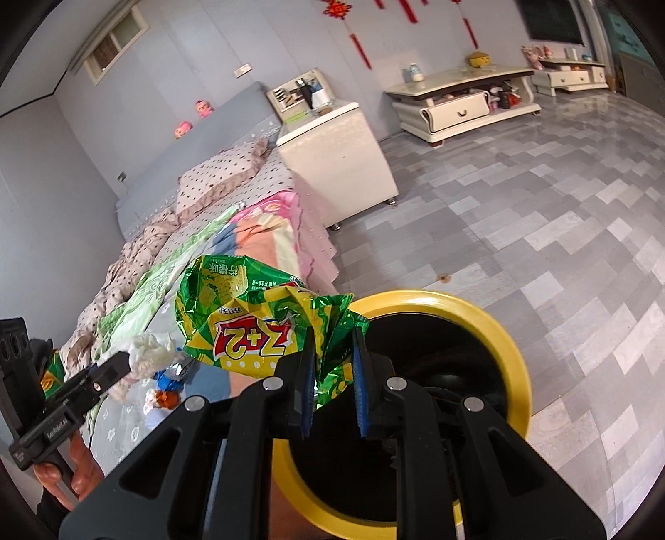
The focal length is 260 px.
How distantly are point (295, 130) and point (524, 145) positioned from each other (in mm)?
1508

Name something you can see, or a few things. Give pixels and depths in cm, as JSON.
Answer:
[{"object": "bin", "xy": [491, 324], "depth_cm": 21.0}, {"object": "tissue wad", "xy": [150, 353], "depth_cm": 15.2}]

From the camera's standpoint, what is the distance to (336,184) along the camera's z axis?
126.7 cm

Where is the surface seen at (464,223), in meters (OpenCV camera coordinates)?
(0.597, -0.213, 1.047)

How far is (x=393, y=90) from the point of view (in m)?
1.729

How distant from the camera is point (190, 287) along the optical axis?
169mm

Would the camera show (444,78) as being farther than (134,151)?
No

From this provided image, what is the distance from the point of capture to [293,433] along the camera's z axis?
6.6cm

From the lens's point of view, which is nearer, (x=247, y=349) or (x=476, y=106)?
(x=247, y=349)

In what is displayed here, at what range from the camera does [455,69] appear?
5.565 feet

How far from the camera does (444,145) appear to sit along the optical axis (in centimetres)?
163.1

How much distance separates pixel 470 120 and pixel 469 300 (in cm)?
154.2

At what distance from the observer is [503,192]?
1.056m

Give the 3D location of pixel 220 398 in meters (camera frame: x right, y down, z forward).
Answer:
(-0.174, 0.198, 0.329)

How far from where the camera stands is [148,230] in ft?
5.187

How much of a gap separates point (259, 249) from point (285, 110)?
1.670 meters

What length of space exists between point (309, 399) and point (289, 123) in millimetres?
1880

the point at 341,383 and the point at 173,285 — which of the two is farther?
the point at 173,285
